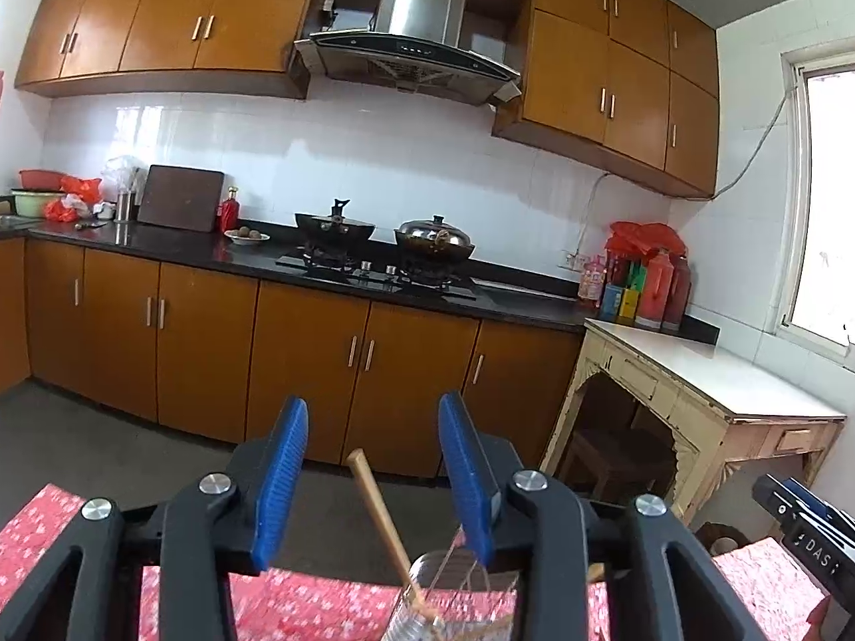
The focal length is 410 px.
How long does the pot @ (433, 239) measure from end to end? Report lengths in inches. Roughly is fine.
11
